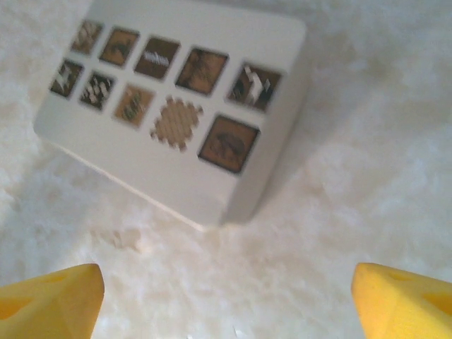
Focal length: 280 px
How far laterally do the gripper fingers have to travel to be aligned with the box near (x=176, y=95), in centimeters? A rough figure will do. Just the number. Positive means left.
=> +4
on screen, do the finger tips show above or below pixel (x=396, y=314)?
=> above
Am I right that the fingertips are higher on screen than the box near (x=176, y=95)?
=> no
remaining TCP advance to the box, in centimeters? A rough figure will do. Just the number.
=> 17
